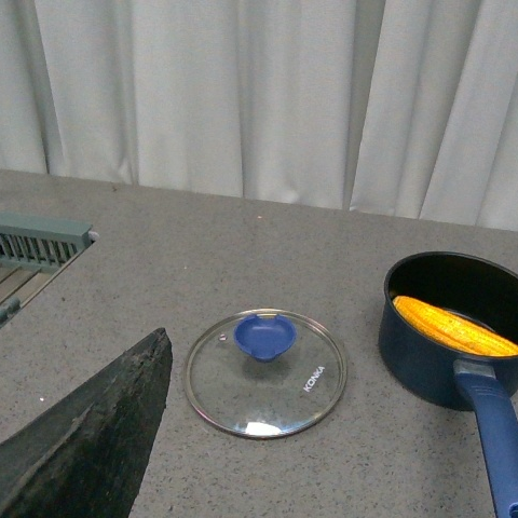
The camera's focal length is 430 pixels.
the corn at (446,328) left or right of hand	right
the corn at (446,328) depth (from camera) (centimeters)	42.5
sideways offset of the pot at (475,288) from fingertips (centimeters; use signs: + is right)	18.9
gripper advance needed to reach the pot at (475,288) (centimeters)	34.9
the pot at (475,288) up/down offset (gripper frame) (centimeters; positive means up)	-21.2
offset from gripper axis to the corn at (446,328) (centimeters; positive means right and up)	12.7, -19.9
